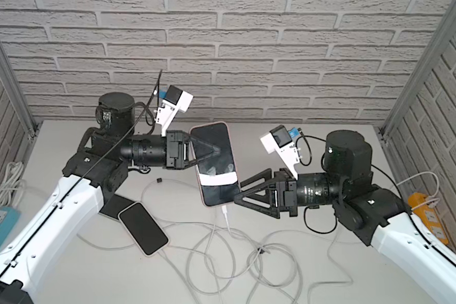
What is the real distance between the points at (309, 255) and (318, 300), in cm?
11.0
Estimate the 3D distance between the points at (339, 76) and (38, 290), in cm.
99.1
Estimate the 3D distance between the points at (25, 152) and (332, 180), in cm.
98.2
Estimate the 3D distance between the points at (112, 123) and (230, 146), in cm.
21.9
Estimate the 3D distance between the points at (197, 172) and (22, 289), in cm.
34.0
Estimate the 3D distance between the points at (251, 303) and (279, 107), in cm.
62.5
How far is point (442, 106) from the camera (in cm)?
100.9
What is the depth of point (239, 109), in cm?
120.5
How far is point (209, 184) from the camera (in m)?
0.667
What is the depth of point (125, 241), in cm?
96.6
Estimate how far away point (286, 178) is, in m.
0.617
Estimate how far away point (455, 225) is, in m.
0.944
